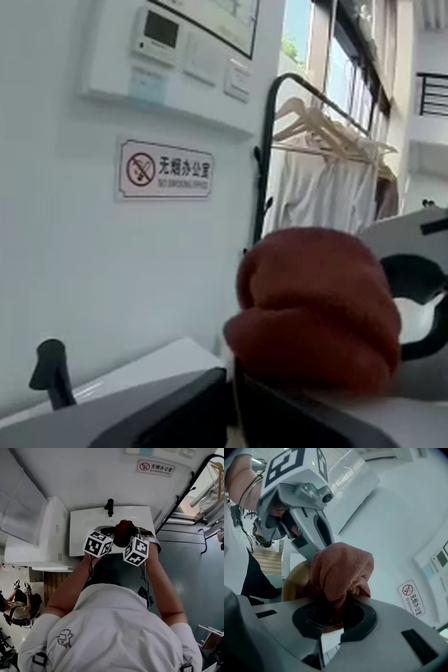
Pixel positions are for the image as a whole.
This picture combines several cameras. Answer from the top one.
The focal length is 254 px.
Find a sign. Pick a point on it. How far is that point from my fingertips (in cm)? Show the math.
Where the fingertips would meet: at (240, 363), depth ≈ 11.0 cm
Sign: at (164, 169), depth ≈ 51.8 cm
Ahead = object depth − fingertip depth = 51.8 − 11.0 = 40.8 cm
Right of the fingertips ≈ -13.2 cm
Down from the fingertips ≈ -21.5 cm
Distance = √(ahead² + right² + down²) = √(40.8² + (-13.2)² + (-21.5)²) = 48.0 cm
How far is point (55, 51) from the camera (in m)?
0.30
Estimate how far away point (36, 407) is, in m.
0.37
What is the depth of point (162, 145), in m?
0.50
